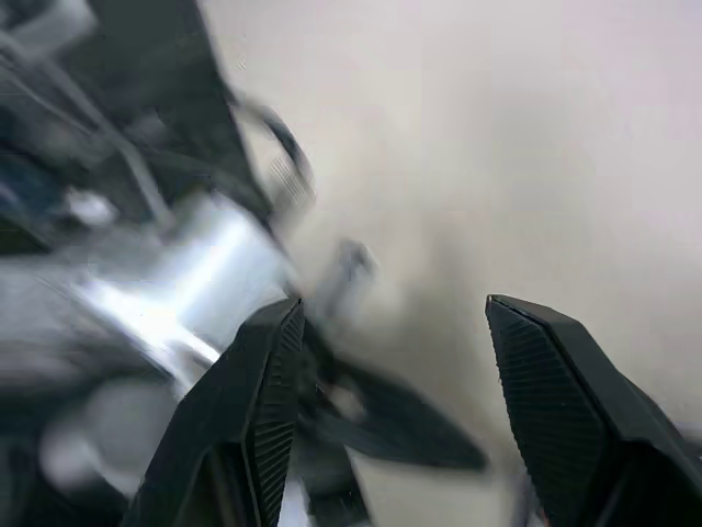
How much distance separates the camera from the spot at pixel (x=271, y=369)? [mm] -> 71 millimetres
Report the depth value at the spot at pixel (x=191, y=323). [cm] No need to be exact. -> 12 centimetres
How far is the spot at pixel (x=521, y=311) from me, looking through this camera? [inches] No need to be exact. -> 3 inches
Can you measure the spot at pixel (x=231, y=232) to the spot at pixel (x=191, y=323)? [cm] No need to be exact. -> 3 centimetres
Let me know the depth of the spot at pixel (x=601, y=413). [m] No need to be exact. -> 0.06 metres
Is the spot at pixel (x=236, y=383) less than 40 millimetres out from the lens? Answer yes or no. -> no
